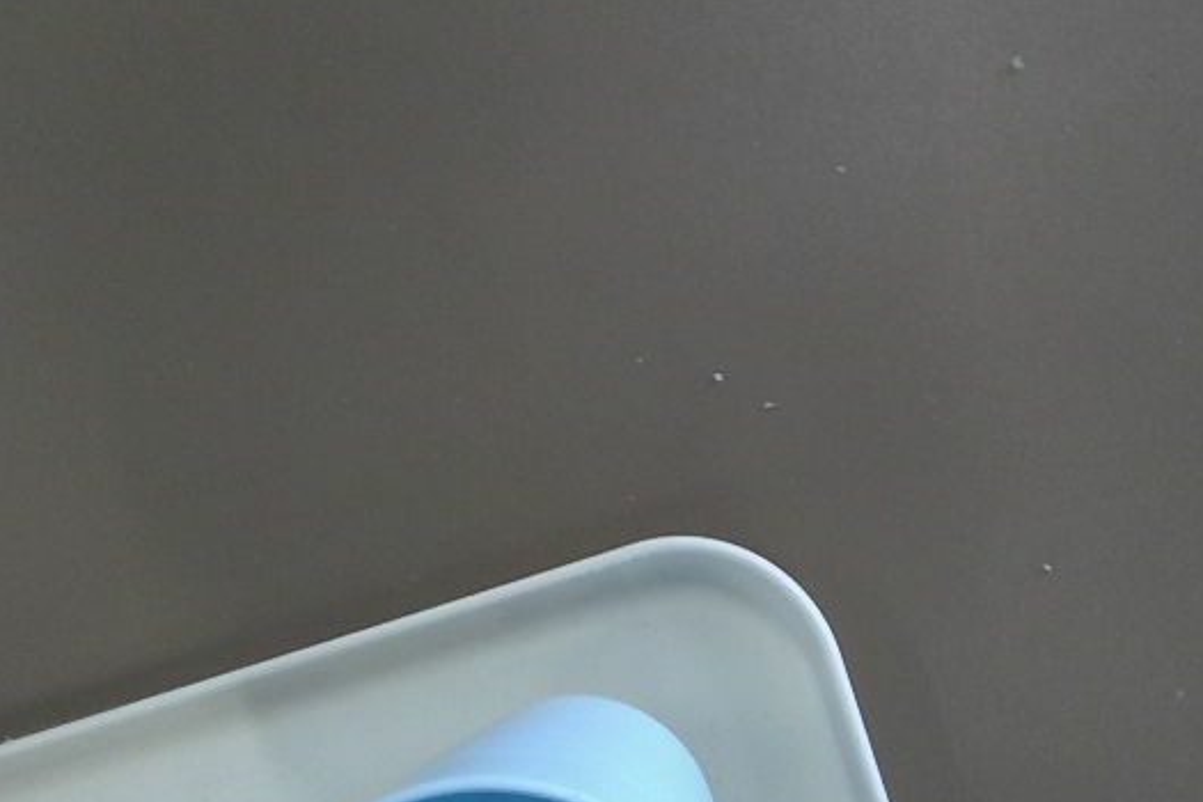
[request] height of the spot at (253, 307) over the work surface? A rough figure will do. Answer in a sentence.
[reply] It's 0 mm up.
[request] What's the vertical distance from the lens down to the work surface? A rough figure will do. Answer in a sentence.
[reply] The camera is at 240 mm.
